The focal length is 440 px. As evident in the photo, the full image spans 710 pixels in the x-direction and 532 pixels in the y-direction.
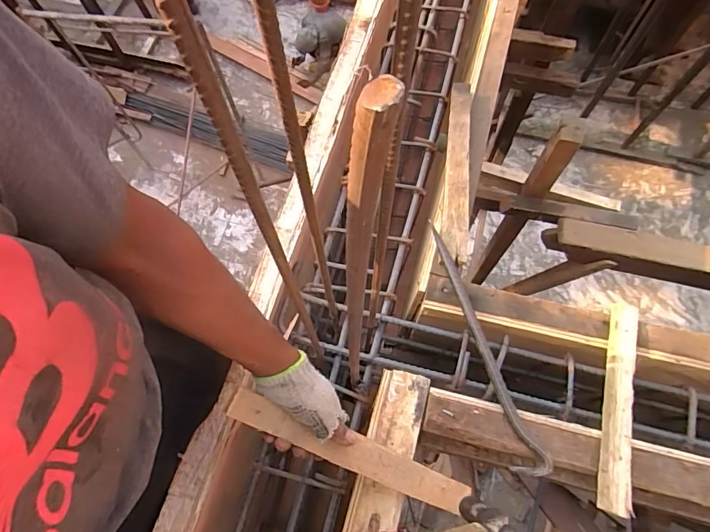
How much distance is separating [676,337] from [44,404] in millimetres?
742

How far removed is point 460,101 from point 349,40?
24.5 cm

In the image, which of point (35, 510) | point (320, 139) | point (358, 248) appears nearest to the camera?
point (358, 248)

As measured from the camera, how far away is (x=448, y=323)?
70.6 centimetres

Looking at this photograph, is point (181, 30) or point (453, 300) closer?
point (181, 30)

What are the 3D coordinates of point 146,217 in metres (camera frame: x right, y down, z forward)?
(-0.170, -0.039, 0.362)

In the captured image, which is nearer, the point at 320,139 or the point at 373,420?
the point at 373,420

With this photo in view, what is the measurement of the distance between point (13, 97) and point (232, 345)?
28.9cm

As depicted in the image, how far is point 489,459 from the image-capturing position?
0.675 m

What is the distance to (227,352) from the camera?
1.532 feet

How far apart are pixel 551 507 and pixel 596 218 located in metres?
1.371

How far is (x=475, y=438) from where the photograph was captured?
1.960 ft

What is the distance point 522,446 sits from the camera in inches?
23.05

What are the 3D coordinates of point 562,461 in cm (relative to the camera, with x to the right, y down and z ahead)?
(27.0, 25.5, 57.8)

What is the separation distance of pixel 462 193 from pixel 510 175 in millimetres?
578

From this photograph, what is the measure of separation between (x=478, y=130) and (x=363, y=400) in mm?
512

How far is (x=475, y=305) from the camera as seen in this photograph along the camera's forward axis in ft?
2.207

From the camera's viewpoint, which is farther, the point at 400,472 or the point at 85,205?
the point at 400,472

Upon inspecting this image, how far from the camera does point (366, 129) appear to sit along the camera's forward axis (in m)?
0.109

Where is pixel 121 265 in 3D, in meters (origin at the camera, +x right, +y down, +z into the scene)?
(-0.192, 0.000, 0.366)

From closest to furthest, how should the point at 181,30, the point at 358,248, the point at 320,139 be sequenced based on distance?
the point at 181,30, the point at 358,248, the point at 320,139

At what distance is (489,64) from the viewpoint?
2.766 feet

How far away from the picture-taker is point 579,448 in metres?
0.583
